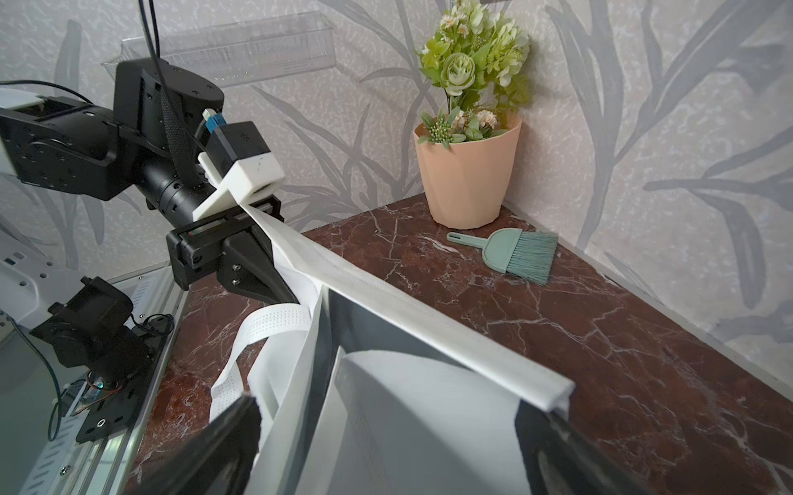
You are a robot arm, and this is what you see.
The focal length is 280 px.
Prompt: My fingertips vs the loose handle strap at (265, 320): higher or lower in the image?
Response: Lower

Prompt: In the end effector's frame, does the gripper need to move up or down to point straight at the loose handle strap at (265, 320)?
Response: Down

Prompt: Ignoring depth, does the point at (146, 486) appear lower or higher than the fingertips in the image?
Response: Lower

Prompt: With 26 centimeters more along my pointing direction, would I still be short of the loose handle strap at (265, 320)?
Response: No

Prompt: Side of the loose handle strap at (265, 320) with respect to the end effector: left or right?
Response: Left

